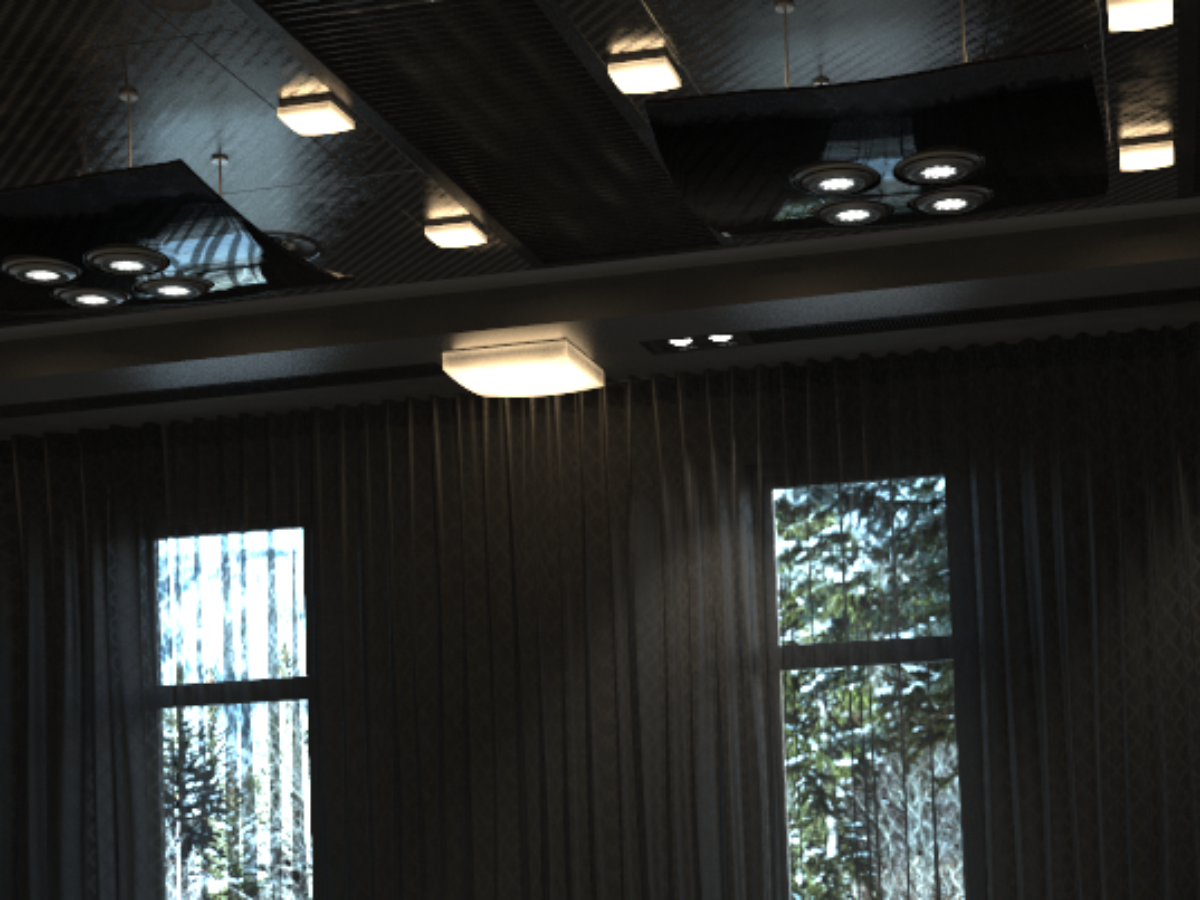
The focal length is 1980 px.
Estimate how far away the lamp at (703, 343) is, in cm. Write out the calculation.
Opposite edges: (646, 347), (751, 338)
Actual span ≈ 40.6 cm
Span in pixels = √((751 − 646)² + (347 − 338)²) = 105 px
Distance from the camera = focal length × actual span ÷ span in pixels = 1980 × 40.6 ÷ 105 = 765.6 cm
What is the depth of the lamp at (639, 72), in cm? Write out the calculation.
Opposite edges: (611, 79), (676, 71)
Actual span ≈ 17.7 cm
Span in pixels = √((676 − 611)² + (79 − 71)²) = 65 px
Distance from the camera = focal length × actual span ÷ span in pixels = 1980 × 17.7 ÷ 65 = 539.2 cm
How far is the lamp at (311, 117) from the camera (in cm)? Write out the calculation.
Opposite edges: (278, 117), (349, 111)
Actual span ≈ 19.9 cm
Span in pixels = √((349 − 278)² + (117 − 111)²) = 71 px
Distance from the camera = focal length × actual span ÷ span in pixels = 1980 × 19.9 ÷ 71 = 555.0 cm
